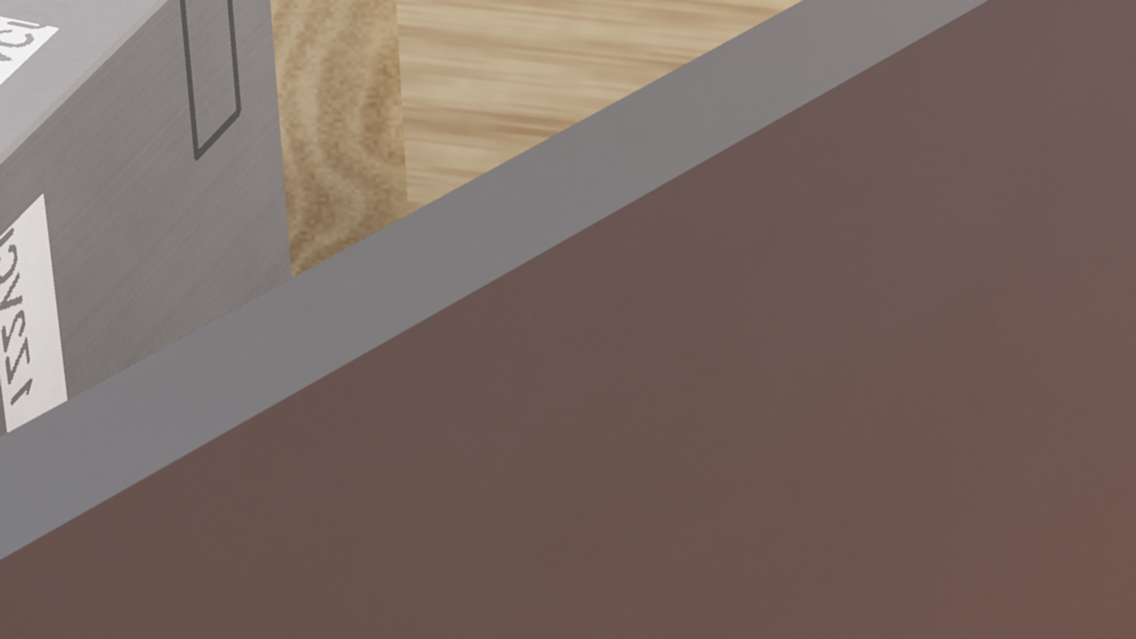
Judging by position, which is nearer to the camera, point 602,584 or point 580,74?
point 602,584

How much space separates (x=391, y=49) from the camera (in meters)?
0.964

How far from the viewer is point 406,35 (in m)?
0.948

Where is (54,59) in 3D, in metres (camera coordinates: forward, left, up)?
(0.641, 0.082, 0.042)

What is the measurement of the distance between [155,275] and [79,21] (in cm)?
4.8

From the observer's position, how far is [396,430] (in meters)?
0.522

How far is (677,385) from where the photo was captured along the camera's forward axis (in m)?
0.564

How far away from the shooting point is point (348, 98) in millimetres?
971

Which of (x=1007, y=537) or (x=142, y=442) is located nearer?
(x=142, y=442)

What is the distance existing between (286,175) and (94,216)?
1.099ft

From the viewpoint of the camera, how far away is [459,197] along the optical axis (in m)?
0.542

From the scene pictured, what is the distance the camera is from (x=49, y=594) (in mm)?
486

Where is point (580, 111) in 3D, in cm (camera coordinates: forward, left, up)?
(94.7, -0.3, 4.9)

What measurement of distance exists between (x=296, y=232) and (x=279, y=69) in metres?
0.046

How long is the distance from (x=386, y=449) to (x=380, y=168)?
464 millimetres

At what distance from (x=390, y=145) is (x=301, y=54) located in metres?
0.033

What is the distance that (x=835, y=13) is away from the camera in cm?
58.1

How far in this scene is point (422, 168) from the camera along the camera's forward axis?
968 millimetres

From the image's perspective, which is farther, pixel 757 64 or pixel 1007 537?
pixel 1007 537

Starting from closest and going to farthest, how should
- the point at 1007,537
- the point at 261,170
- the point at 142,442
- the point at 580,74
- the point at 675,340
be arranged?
the point at 142,442 < the point at 675,340 < the point at 1007,537 < the point at 261,170 < the point at 580,74

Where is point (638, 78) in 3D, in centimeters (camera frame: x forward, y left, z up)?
(93.8, -1.6, 5.6)

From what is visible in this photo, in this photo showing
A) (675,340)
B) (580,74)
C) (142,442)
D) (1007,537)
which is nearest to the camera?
(142,442)

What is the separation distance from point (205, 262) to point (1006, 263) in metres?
0.150
